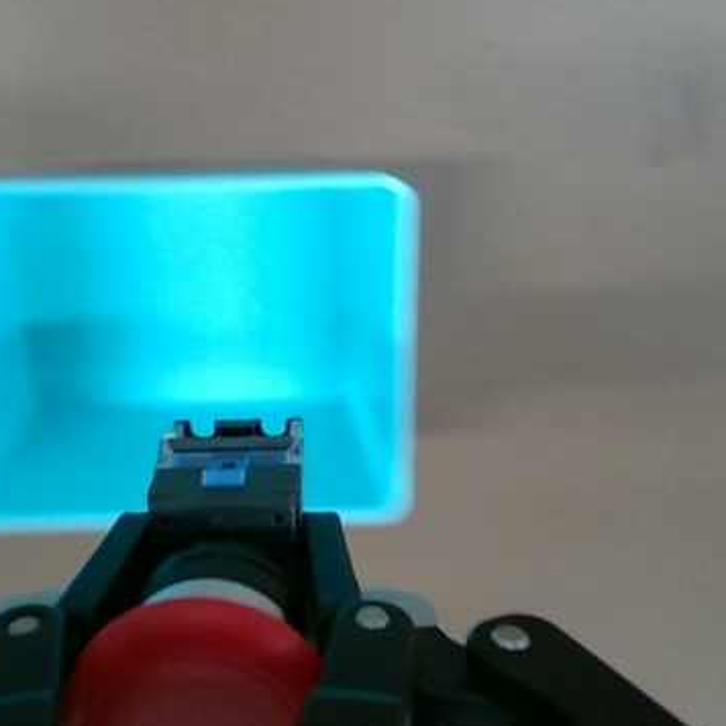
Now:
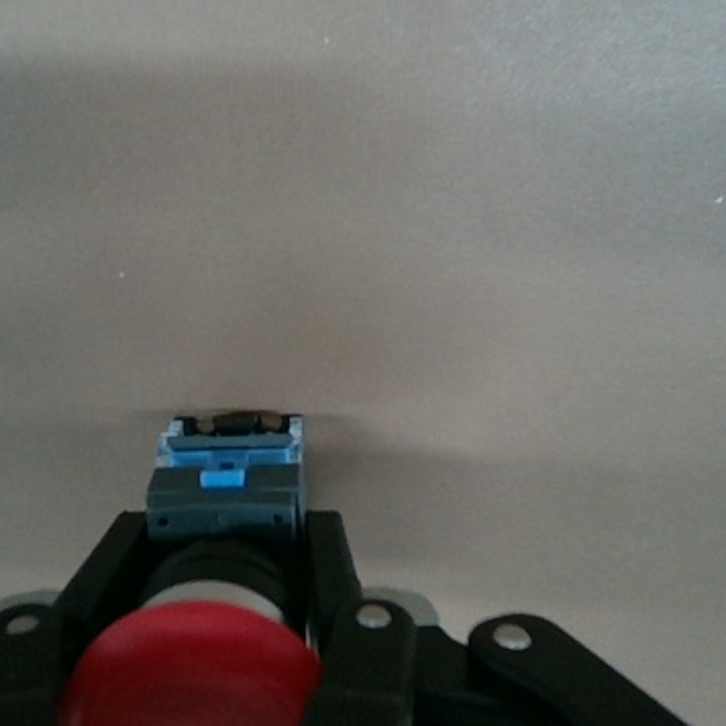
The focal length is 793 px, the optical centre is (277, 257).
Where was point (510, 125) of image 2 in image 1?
out of view
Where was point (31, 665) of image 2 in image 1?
on the gripper
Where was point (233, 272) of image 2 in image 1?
out of view
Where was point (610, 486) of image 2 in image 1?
out of view
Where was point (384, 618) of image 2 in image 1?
on the gripper
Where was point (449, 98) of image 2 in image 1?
out of view
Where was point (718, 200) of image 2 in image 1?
out of view
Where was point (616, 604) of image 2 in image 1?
out of view
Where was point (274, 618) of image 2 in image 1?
on the gripper
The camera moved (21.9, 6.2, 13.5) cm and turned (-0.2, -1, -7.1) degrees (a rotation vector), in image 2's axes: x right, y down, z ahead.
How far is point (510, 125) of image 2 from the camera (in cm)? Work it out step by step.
Match in image 1: out of view, so can't triangulate
Estimated depth ≈ 15.9 cm
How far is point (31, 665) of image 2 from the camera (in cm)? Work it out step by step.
Match in image 1: it moves with the camera, so can't triangulate
Estimated depth ≈ 10.1 cm
